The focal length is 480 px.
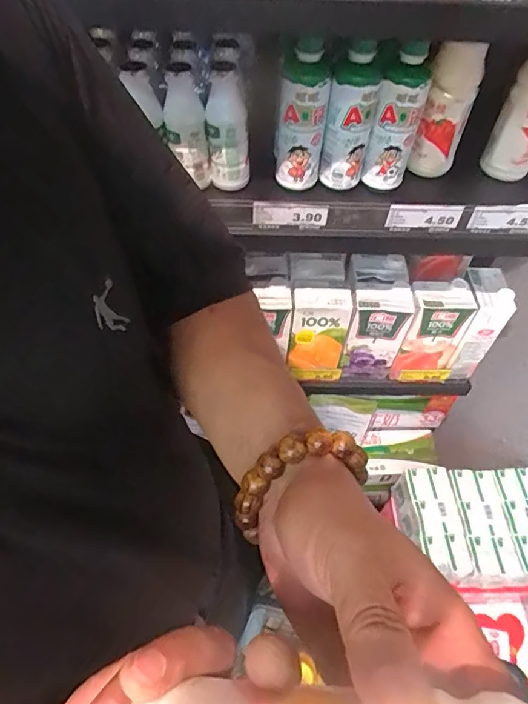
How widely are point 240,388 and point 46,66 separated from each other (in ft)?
0.642

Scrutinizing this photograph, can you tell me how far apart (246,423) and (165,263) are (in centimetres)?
11.6

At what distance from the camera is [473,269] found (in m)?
0.786

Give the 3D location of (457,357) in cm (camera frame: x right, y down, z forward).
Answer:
(33.3, 1.0, 82.5)

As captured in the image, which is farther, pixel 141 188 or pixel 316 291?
pixel 316 291

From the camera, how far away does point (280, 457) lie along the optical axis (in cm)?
24.5

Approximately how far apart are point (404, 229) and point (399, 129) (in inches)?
4.59

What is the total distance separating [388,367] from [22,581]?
71.5 centimetres

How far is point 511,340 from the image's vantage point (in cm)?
99.5

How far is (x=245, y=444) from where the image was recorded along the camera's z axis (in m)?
0.282

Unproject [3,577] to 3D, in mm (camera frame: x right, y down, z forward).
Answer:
(-115, 99, 211)

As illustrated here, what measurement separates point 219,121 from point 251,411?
1.317 feet

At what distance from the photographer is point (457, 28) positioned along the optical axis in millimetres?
388

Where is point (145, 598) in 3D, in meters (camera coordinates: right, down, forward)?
(-0.074, 0.153, 0.298)

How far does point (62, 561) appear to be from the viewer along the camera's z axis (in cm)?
23.7

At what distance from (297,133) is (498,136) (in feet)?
0.960

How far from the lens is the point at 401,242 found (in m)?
0.600

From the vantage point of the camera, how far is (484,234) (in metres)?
0.609

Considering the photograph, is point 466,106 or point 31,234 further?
point 466,106

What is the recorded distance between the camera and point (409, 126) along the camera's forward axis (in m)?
0.573

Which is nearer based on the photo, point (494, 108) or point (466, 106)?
point (466, 106)

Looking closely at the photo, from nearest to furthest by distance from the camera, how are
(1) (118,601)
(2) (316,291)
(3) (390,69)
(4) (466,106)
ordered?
1. (1) (118,601)
2. (3) (390,69)
3. (4) (466,106)
4. (2) (316,291)

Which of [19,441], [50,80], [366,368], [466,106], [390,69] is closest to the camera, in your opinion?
[19,441]
